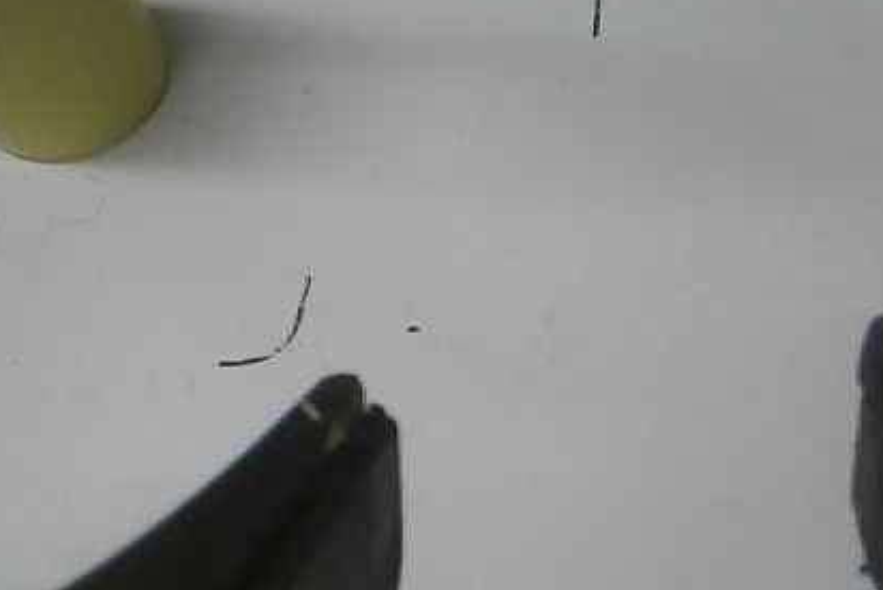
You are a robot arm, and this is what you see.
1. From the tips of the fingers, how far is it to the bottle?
9.7 inches
